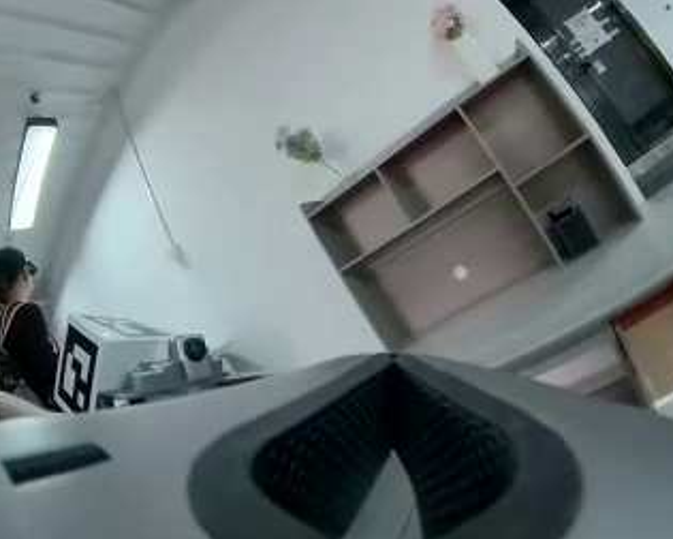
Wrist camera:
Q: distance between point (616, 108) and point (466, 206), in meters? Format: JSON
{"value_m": 2.78}
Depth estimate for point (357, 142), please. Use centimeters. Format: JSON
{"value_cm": 102}
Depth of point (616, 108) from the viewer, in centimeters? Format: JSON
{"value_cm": 203}
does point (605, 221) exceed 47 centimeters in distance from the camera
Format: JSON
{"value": true}
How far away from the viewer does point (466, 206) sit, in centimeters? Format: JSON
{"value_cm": 87}
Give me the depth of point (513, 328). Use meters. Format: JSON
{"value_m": 0.65}
